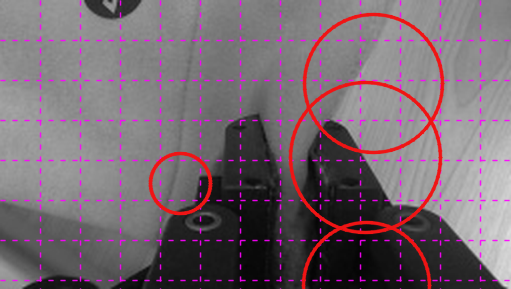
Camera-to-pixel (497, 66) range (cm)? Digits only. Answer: 22.4
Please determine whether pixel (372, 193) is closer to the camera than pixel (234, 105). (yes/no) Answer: yes
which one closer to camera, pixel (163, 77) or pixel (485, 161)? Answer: pixel (163, 77)
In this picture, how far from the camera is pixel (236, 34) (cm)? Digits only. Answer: 10.9
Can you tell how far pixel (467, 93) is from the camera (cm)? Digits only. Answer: 22.3
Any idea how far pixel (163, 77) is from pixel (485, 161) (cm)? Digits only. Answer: 16.8
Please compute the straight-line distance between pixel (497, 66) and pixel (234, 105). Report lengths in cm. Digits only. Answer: 17.4
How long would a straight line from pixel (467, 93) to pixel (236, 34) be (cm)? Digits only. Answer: 16.0
